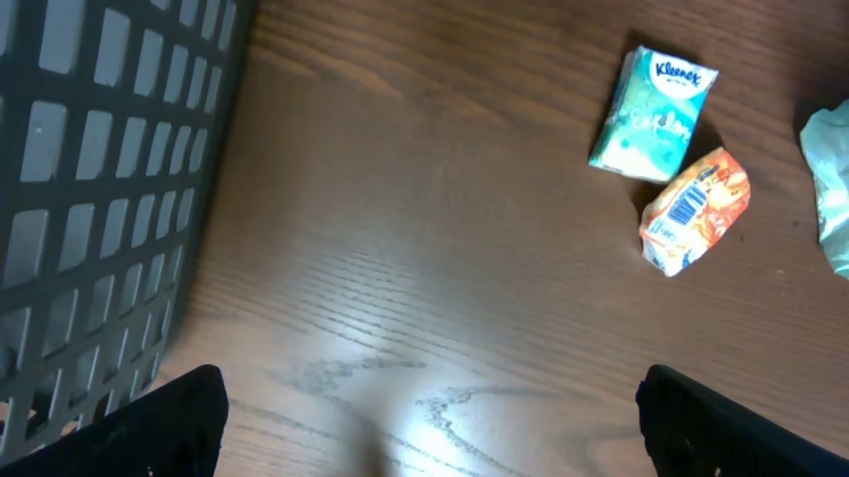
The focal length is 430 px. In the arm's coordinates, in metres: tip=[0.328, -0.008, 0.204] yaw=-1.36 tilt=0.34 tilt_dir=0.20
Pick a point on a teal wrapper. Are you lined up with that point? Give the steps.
Teal wrapper: at (824, 134)
Spot straight below the gripper: (425, 252)
Offset right in the picture ≈ 0.255 m
Offset up in the picture ≈ 0.082 m
Picture right, in the arm's axes = (cos(yaw), sin(yaw)) = (cos(-1.36), sin(-1.36)) = (0.209, -0.978)
Picture up, in the arm's axes = (-sin(yaw), cos(yaw)) = (0.978, 0.209)
Move = offset right × picture right + offset up × picture up = 0.255 × (0.209, -0.978) + 0.082 × (0.978, 0.209) = (0.133, -0.232) m
Target = tip + move = (0.328, -0.008) + (0.133, -0.232) = (0.461, -0.240) m
Distance to move = √(0.133² + (-0.232)²) = 0.267 m
Lined up (within 0.02 m)? 0.267 ≥ 0.02, so no
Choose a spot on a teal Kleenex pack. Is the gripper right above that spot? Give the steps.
Teal Kleenex pack: at (665, 85)
Spot straight below the gripper: (425, 252)
Offset right in the picture ≈ 0.143 m
Offset up in the picture ≈ 0.109 m
Picture right, in the arm's axes = (cos(yaw), sin(yaw)) = (cos(-1.36), sin(-1.36)) = (0.209, -0.978)
Picture up, in the arm's axes = (-sin(yaw), cos(yaw)) = (0.978, 0.209)
Move = offset right × picture right + offset up × picture up = 0.143 × (0.209, -0.978) + 0.109 × (0.978, 0.209) = (0.136, -0.117) m
Target = tip + move = (0.328, -0.008) + (0.136, -0.117) = (0.464, -0.125) m
Distance to move = √(0.136² + (-0.117)²) = 0.179 m
Lined up (within 0.02 m)? 0.179 ≥ 0.02, so no
